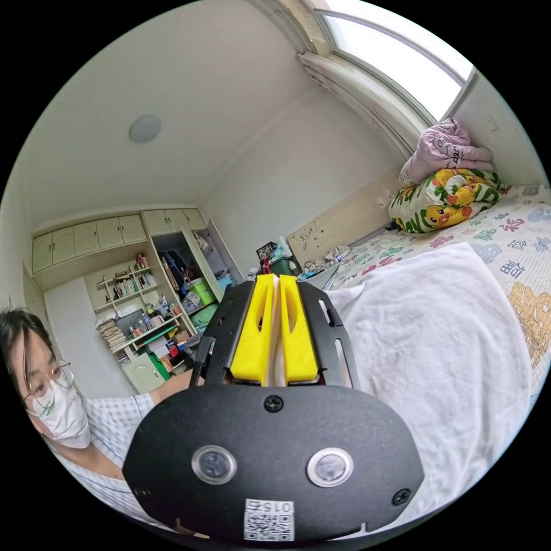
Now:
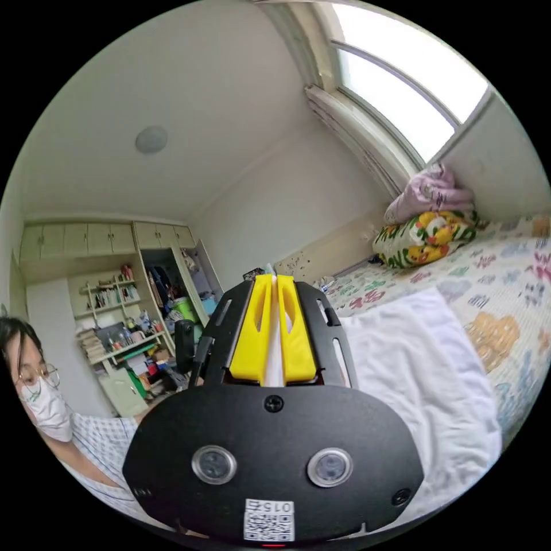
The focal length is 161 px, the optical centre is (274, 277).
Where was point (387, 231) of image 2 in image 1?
[403, 194]
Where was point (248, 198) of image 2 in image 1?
[254, 172]
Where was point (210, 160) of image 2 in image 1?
[210, 138]
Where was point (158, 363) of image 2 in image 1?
[178, 344]
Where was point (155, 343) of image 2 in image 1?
[175, 325]
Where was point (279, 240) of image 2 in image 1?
[290, 211]
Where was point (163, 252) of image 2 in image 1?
[174, 236]
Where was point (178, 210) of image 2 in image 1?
[184, 193]
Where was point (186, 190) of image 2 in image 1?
[189, 172]
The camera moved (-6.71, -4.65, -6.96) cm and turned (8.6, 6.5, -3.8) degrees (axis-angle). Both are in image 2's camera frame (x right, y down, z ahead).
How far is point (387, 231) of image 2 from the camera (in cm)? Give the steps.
Same point in image 1: (403, 194)
Lens distortion: too large to triangulate
Depth by eye ≈ 162.9 cm
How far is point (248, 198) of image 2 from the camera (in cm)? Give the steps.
Same point in image 1: (254, 172)
Lens distortion: too large to triangulate
Depth by eye ≈ 328.8 cm
